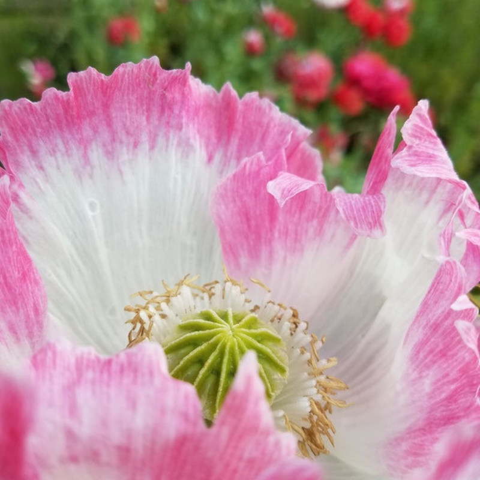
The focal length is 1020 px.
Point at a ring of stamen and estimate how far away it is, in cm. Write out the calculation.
Pixel: (299, 349)
Endpoints: (139, 291), (341, 407)
Apparent span = sqrt((341 - 139)^2 + (407 - 291)^2) = 233 px
Actual span ≈ 3.5 cm
Depth = focal length * actual span / apparent span = 1020 * 3.5 / 233 = 15.3 cm
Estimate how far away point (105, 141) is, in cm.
15.3
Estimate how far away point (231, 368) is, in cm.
14.1
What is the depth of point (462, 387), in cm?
13.2
